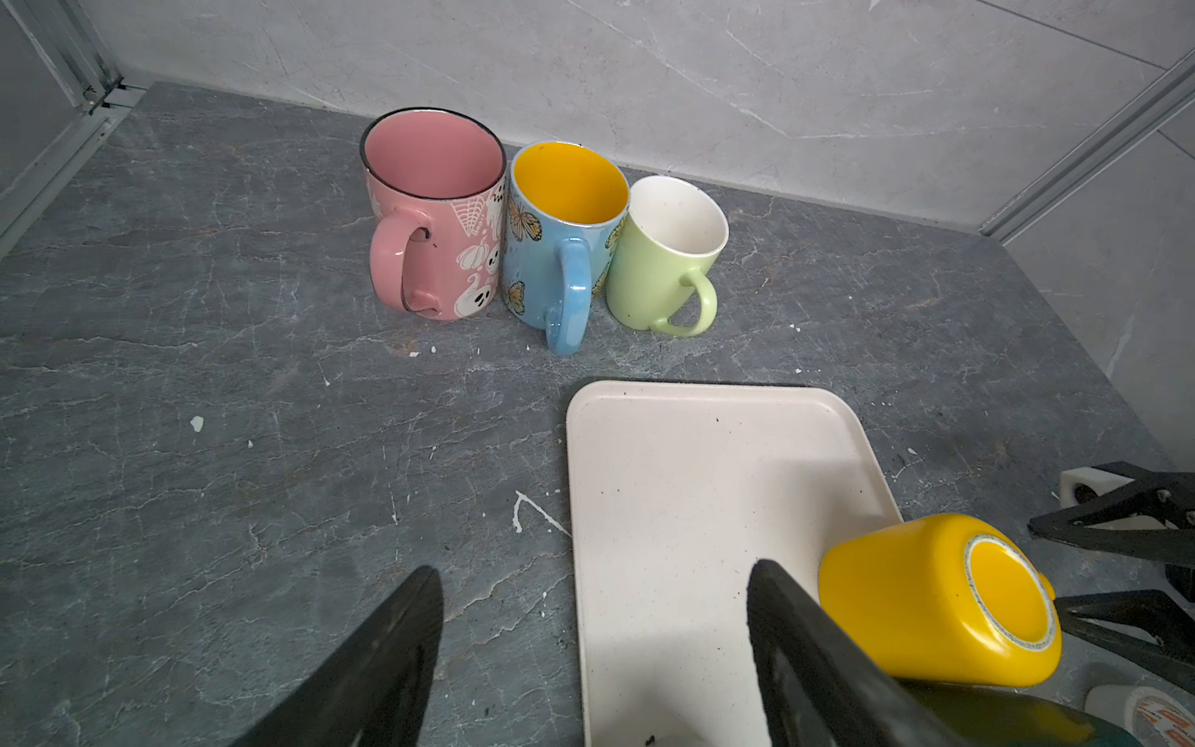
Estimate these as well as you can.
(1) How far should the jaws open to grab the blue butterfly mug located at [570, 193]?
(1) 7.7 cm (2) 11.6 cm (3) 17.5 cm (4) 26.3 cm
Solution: (1)
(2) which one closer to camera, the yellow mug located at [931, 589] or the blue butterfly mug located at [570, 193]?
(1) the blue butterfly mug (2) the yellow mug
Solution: (2)
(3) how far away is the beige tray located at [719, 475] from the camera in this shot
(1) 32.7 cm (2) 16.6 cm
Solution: (1)
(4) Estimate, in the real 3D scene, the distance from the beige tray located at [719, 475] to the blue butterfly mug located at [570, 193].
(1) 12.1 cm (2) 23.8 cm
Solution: (2)
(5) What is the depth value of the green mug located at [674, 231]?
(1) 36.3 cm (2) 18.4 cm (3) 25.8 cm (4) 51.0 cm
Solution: (1)
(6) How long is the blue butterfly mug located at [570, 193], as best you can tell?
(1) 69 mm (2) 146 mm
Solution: (2)
